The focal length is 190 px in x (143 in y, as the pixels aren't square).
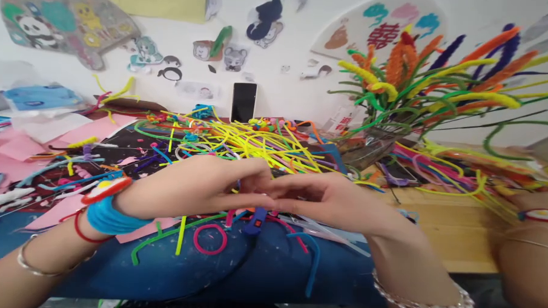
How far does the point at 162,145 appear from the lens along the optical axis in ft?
1.35

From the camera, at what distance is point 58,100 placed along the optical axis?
356 millimetres

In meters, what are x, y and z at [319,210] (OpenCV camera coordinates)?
(0.039, 0.069, 0.190)

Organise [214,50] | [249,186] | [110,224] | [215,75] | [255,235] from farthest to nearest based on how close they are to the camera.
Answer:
[215,75] > [214,50] > [255,235] > [249,186] > [110,224]

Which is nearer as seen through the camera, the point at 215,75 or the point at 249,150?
the point at 249,150

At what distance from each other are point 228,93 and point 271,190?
0.53 metres

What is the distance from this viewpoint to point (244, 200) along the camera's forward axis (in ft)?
0.53

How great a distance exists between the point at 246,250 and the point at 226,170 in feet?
0.74

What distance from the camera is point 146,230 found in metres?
0.24

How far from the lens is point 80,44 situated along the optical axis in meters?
0.40

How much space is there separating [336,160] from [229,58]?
1.526 feet

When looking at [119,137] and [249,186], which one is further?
[119,137]

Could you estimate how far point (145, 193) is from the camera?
0.13m

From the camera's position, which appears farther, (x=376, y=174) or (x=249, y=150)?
(x=376, y=174)

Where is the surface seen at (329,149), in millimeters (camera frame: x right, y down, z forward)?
(140, -14, 574)

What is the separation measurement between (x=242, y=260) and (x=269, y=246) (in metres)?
0.05

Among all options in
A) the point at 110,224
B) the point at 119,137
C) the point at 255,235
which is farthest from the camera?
the point at 119,137

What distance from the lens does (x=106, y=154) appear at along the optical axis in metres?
0.34

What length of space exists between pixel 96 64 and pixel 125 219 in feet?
2.12

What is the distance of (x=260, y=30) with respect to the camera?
1.657 feet

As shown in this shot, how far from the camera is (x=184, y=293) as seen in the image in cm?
23.8

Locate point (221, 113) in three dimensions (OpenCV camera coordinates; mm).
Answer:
(-183, -187, 657)

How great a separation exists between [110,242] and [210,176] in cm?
23.7
